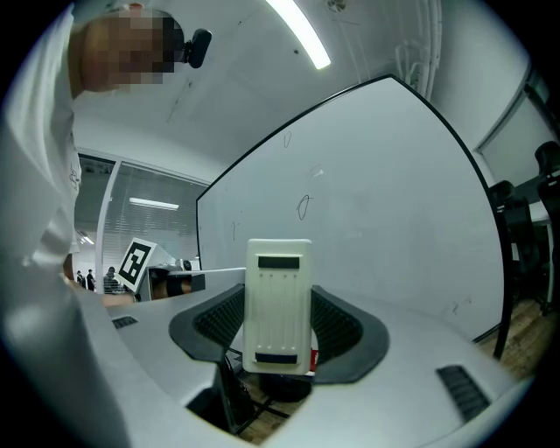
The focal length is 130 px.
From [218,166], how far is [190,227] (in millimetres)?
1101

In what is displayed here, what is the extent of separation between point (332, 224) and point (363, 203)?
97 mm

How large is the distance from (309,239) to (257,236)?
19.3cm

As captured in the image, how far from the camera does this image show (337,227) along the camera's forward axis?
1.075 ft

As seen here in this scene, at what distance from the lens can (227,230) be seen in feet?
1.86

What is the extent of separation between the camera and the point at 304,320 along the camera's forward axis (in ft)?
0.28

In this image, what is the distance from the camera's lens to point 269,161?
19.07 inches

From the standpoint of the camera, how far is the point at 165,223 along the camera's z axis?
110.9cm

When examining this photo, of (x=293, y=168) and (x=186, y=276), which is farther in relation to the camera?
(x=293, y=168)

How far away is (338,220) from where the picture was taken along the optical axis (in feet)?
1.08

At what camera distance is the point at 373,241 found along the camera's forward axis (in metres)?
0.28

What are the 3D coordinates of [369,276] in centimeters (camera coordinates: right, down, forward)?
(21.3, 13.0, 26.9)

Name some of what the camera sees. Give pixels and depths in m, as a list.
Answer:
- white eraser (278, 304): 0.089 m

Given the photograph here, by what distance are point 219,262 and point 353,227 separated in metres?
0.58

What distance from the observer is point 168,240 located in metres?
1.09

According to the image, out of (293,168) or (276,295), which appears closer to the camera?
(276,295)

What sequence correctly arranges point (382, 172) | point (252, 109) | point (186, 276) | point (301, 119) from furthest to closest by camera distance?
1. point (252, 109)
2. point (301, 119)
3. point (382, 172)
4. point (186, 276)

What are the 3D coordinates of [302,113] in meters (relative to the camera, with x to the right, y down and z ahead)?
(0.084, -0.421, 0.425)
